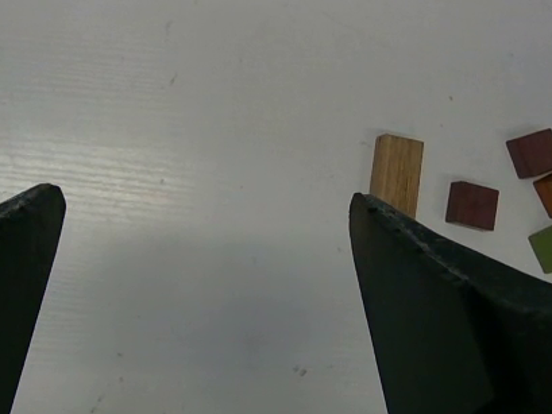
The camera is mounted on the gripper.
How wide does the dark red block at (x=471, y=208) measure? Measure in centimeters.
3.2 centimeters
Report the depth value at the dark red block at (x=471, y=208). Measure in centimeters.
36.6 centimeters
